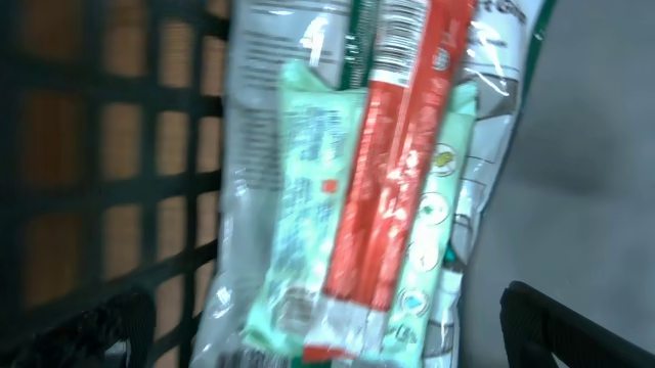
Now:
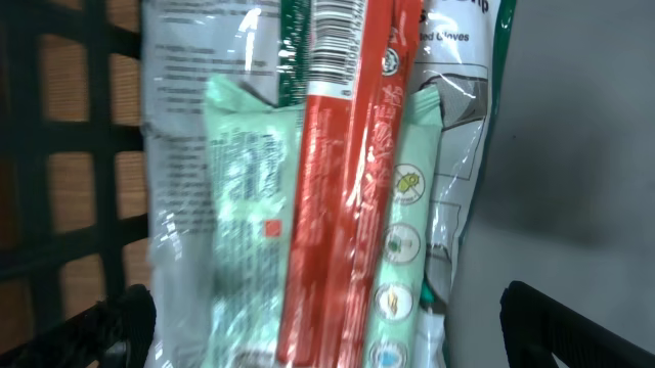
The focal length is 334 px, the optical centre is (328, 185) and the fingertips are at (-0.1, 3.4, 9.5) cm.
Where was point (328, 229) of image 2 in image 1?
[376, 189]
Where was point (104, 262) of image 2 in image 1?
[187, 203]
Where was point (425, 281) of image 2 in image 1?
[449, 243]
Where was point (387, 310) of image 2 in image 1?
[416, 262]
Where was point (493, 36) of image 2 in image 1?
[528, 45]
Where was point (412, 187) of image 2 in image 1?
[447, 163]
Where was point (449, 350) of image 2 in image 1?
[464, 302]
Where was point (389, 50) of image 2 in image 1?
[440, 50]
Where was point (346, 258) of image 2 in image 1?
[388, 214]
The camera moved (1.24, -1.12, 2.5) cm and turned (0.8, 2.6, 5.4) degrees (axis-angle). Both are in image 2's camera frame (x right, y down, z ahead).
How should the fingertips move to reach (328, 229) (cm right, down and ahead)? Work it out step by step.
In image 1: (376, 189)
Lens distortion: small
Without the rotation = (376, 189) rotated by (-0.8, -2.6, -5.4) degrees = (361, 190)
Shift in y = 190 - 229 = -39 px
Pixels from centre = 190 - 185 = 5 px
Depth = (focal length * move down - pixels from centre * move ahead) / shift = (334 * (-1.12) - 5 * 2.5) / (-39) = (-374.08 - 12.5) / (-39) = -386.58 / (-39) = 9.9 cm
Right of the camera = (x - centre x) * depth / focal length = (328 - 328) * 9.9 / 334 = 0.0 cm
Down from the camera = (y - centre y) * depth / focal length = (229 - 185) * 9.9 / 334 = 1.3 cm
From the fingertips = (right, down, depth) - fingertips = (0.0, 1.3, 9.9) - (-0.1, 3.4, 9.5) = (0.1, -2.1, 0.4) cm
Between the fingers? maybe
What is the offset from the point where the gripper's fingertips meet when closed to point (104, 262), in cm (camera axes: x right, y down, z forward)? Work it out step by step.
In image 1: (187, 203)
Lens distortion: small
Without the rotation = (187, 203) rotated by (-0.8, -2.6, -5.4) degrees = (171, 222)
Shift in x = 171 - 104 = 67 px
Pixels from centre = 171 - 328 = -157 px
Depth = (focal length * move right - pixels from centre * move ahead) / shift = (334 * 1.24 - (-157) * 2.5) / 67 = (414.16 - (-392.5)) / 67 = 806.66 / 67 = 12.0 cm
Right of the camera ≈ -8.2 cm
Down from the camera ≈ 2.8 cm
From the fingertips = (right, down, depth) - fingertips = (-8.2, 2.8, 12.0) - (-0.1, 3.4, 9.5) = (-8.1, -0.6, 2.5) cm
Between the fingers? no
